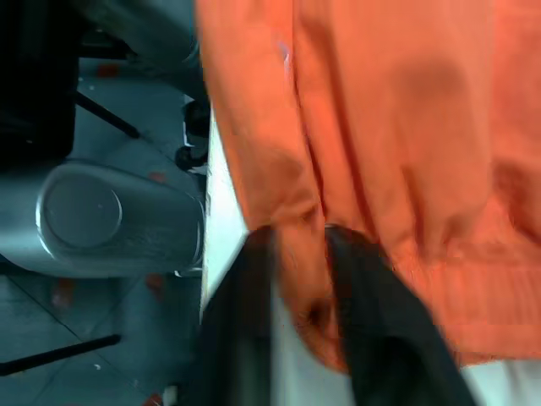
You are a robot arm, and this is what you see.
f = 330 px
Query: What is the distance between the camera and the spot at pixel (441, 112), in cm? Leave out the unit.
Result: 9.7
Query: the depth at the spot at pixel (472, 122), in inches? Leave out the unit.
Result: 3.8
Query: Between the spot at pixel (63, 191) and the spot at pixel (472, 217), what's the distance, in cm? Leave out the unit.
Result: 23.6
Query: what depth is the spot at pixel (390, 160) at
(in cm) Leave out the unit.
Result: 9.8
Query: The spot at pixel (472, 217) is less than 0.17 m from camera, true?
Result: Yep.
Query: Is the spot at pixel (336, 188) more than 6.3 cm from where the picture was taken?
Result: Yep.
